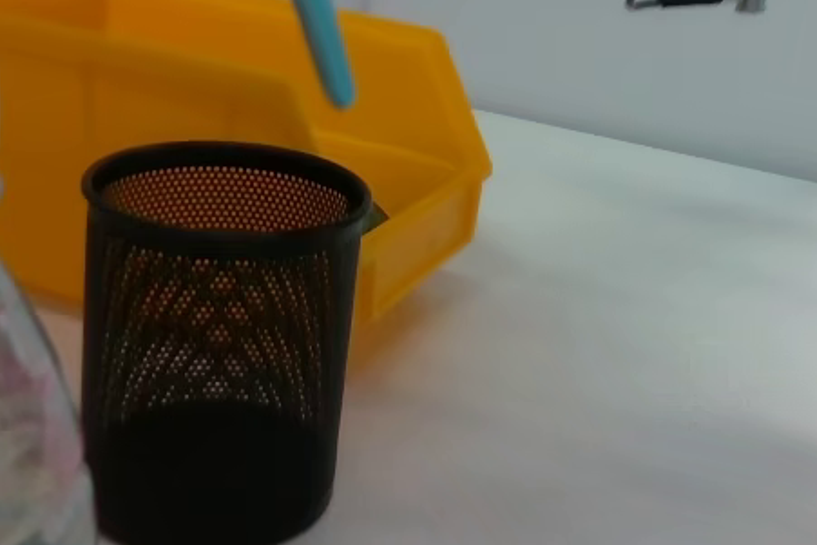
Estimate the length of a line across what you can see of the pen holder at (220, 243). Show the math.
Actual size ≈ 7.4 cm
Edge pixels: (86, 350), (347, 352)
Apparent size = √((347 - 86)² + (352 - 350)²) = 261 px
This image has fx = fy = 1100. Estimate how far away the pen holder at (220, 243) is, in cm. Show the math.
Depth = focal length · actual size / apparent size = 1100 · 7.4 / 261 = 31.2 cm
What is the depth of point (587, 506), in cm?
38.1
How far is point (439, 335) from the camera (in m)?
0.487
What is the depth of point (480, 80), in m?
0.872
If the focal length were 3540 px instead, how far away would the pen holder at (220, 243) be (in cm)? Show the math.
Depth = focal length · actual size / apparent size = 3540 · 7.4 / 261 = 100.4 cm
